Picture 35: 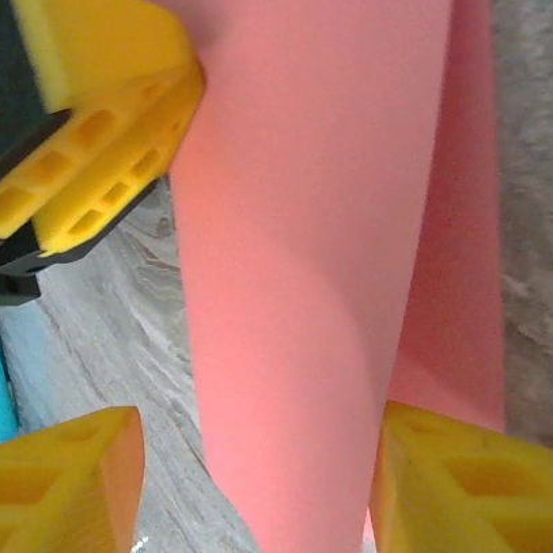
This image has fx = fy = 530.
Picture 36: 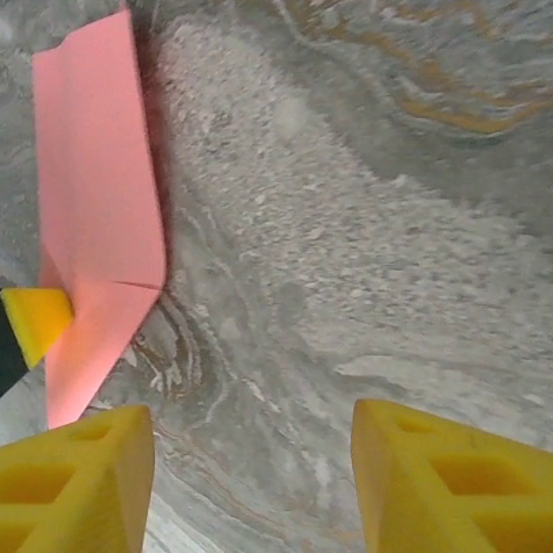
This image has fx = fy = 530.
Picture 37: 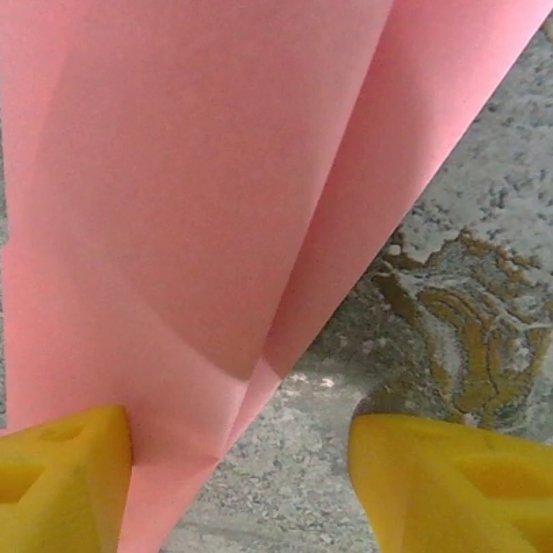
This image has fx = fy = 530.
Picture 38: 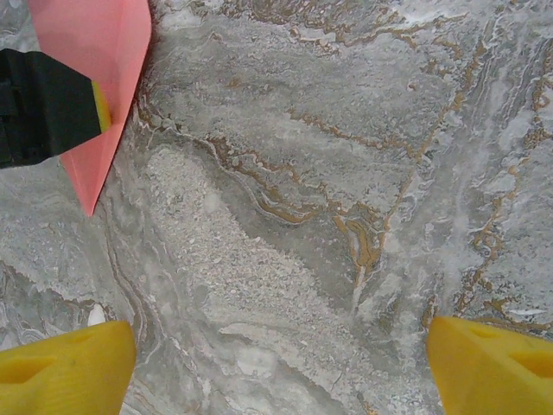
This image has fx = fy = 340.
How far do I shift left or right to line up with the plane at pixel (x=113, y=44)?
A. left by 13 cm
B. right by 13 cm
A
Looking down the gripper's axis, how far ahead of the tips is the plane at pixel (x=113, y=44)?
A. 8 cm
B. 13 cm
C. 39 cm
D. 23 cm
D
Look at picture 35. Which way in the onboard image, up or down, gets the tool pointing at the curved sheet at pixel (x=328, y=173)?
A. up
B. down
A
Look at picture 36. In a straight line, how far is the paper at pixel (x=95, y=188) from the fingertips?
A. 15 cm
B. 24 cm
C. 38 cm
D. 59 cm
A
